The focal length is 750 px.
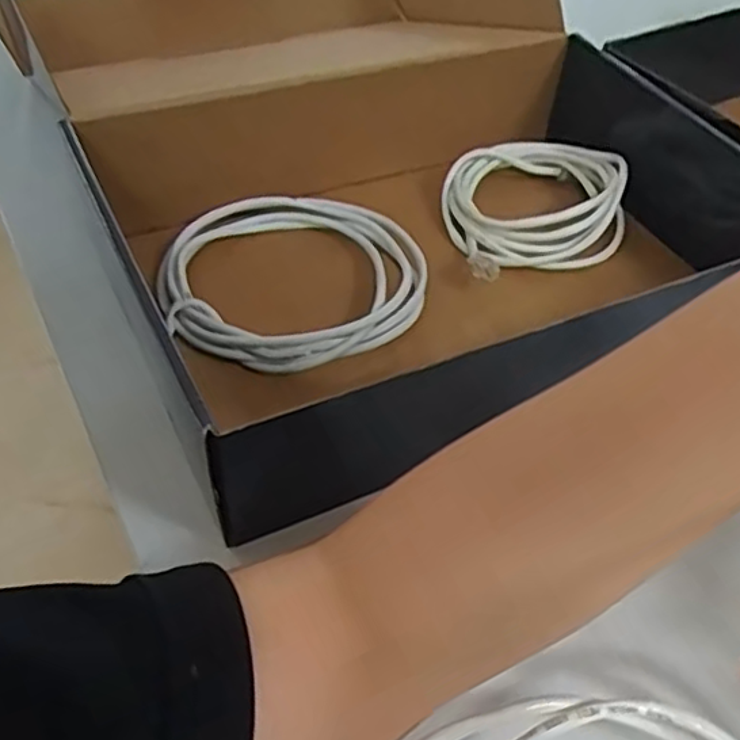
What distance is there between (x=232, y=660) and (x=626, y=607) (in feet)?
0.550

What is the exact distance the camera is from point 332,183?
1.709 ft

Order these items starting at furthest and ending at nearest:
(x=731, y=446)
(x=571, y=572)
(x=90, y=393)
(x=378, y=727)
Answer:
(x=90, y=393) → (x=378, y=727) → (x=571, y=572) → (x=731, y=446)

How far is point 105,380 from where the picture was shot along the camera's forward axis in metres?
0.650

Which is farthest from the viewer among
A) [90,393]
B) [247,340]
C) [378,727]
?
[90,393]

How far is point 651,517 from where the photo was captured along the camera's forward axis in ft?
0.633

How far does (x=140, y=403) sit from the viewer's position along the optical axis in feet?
2.171

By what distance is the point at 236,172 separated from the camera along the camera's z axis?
0.478 m

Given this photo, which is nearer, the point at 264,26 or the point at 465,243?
the point at 465,243

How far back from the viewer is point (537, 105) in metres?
0.553

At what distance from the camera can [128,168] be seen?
436mm

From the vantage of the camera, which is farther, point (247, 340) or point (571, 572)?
point (247, 340)

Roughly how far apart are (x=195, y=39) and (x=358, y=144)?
1.063 ft

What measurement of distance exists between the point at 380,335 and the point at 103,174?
0.594 feet

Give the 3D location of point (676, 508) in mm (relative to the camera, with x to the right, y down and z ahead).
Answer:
(80, 36, 191)

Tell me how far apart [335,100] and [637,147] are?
23.0 cm

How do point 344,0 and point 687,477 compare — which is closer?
point 687,477

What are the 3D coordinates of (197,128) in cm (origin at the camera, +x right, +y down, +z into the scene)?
(-9.7, -13.5, 43.8)

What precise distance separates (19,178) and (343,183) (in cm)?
81.5

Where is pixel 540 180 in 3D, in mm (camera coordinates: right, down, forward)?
(119, -130, 530)

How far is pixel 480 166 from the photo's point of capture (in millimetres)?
515

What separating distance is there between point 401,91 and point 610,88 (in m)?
0.150

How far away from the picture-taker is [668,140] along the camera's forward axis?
1.814 feet
